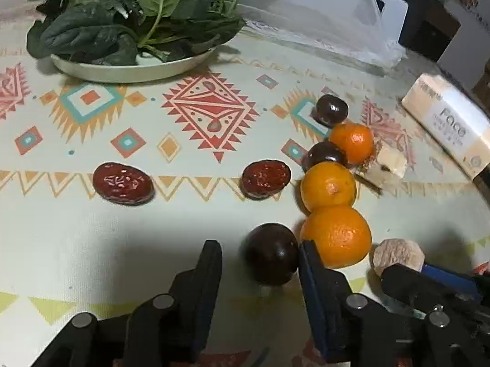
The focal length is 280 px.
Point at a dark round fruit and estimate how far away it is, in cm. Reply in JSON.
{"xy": [271, 245], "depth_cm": 11.5}
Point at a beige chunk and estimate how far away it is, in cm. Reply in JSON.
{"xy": [404, 252], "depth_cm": 13.6}
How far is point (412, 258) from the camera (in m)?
0.134
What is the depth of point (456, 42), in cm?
154.4
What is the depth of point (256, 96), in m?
0.226
